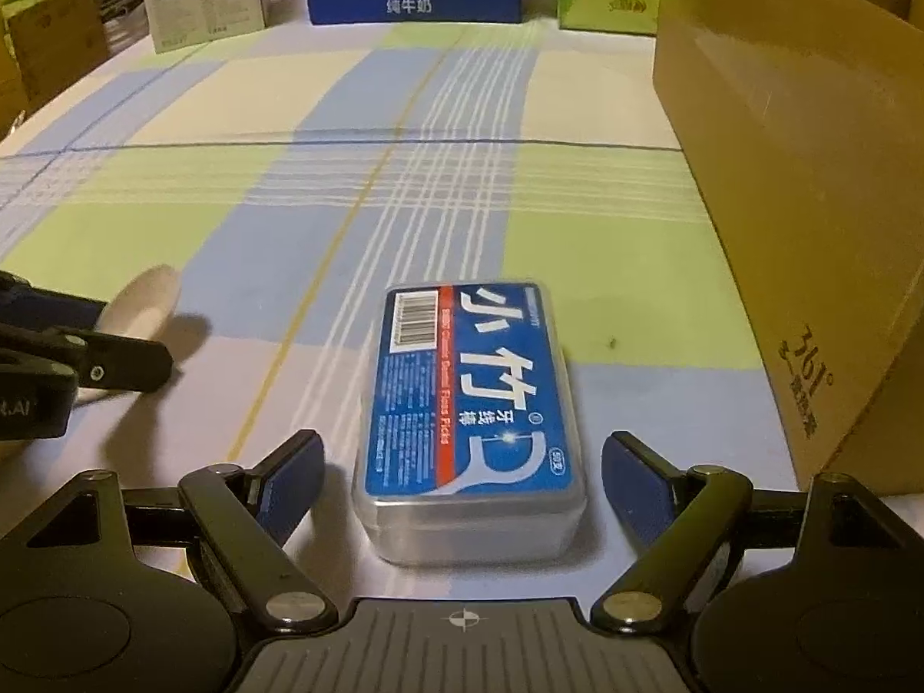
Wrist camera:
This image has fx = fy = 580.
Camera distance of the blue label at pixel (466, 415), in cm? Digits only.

12

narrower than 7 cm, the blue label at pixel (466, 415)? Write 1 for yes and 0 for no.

1

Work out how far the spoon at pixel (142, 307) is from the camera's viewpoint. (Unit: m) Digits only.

0.20

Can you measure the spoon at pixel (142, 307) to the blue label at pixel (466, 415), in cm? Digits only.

15

